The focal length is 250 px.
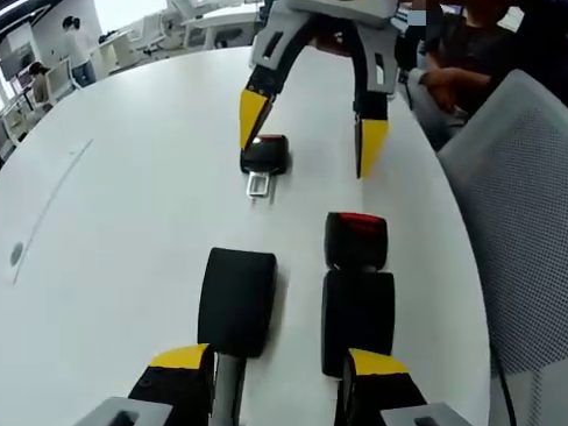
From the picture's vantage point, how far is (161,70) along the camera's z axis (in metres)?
0.513

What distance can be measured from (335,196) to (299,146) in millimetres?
85

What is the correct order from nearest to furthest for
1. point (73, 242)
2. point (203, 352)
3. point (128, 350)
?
1. point (203, 352)
2. point (128, 350)
3. point (73, 242)

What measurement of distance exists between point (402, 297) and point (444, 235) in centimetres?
8.9

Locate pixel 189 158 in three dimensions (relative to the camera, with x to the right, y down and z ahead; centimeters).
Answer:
(-11.5, -6.8, 28.2)

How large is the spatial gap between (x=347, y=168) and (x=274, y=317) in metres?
0.178

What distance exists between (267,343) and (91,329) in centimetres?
16.8

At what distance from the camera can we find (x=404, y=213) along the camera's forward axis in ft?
0.765

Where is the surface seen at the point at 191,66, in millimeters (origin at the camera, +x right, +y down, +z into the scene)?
(-220, -363, 498)

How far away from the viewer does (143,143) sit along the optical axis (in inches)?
12.17

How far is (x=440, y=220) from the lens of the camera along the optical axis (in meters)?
0.228

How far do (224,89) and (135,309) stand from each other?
14.93 inches

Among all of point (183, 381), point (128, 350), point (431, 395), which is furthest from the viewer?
point (128, 350)

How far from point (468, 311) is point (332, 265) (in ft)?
0.475

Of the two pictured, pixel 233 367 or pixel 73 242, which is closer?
pixel 233 367

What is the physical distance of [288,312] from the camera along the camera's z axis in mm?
178

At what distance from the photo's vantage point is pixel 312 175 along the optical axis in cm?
26.2

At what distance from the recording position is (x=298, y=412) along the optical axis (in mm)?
132

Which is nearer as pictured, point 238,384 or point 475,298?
point 238,384

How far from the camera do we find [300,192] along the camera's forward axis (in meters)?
0.247

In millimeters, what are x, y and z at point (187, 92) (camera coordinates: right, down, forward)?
(-176, -229, 399)

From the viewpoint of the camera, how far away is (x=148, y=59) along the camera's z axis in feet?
7.787

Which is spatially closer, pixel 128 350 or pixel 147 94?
pixel 128 350
